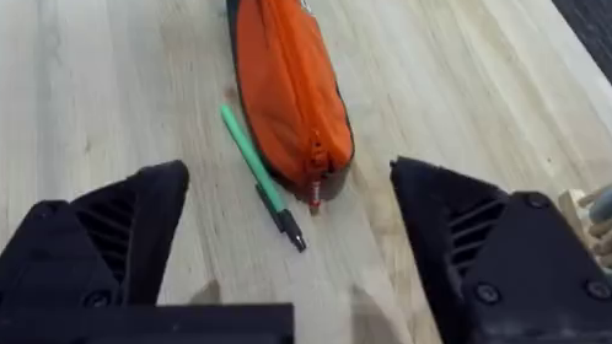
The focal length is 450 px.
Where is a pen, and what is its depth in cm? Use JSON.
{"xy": [283, 218], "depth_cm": 36.0}
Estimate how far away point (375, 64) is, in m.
0.455
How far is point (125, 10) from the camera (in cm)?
45.0
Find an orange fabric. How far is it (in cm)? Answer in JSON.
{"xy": [294, 106], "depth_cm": 32.2}
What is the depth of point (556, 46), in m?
0.499
